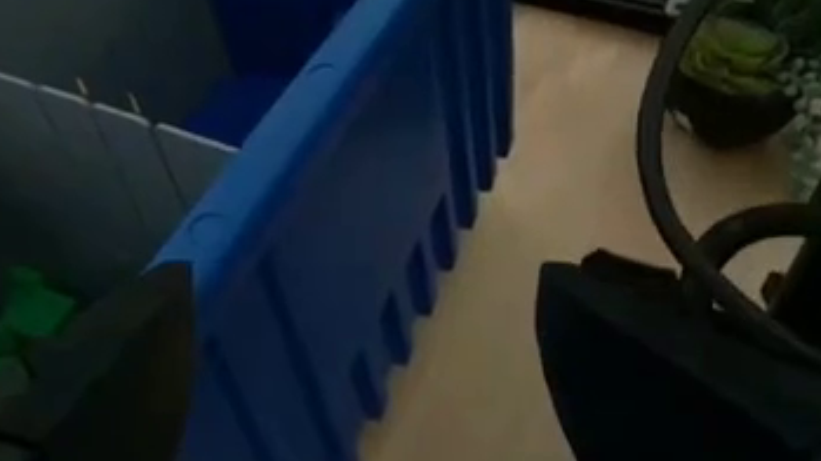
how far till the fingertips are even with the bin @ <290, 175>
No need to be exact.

approx. 0.09m

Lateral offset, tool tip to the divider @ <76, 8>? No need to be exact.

left 0.15m

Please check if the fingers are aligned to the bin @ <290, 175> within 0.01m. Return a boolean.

false

